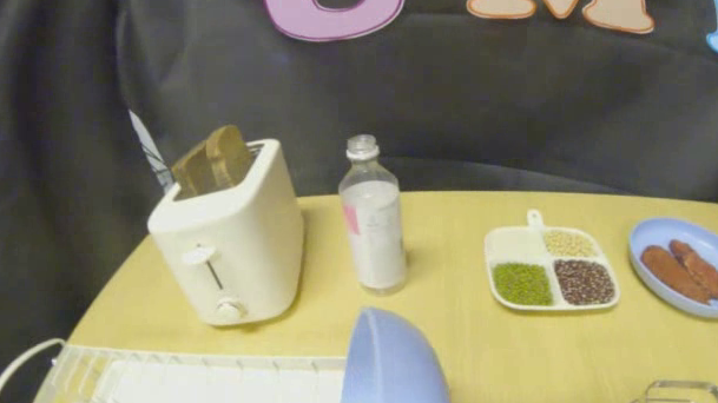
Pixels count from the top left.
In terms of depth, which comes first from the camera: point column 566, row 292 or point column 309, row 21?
point column 566, row 292

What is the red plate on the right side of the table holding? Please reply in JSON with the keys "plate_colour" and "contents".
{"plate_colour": "light blue, not red", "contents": "reddish-brown, sausage-like pieces"}

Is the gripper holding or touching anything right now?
No gripper can be clearly made out in the photo, and nothing appears to be held.

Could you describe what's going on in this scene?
A light yellow table stands in front of a dark cloth backdrop with parts of colourful letter shapes along the top. On it are a white toaster with bread in it, a clear bottle with white contents, a divided dish of small beans or grains, and a blue plate with reddish-brown, sausage-like pieces. A white rack with a blue bowl-like item standing in it is at the front.

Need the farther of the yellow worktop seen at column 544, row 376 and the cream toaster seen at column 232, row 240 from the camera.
the cream toaster

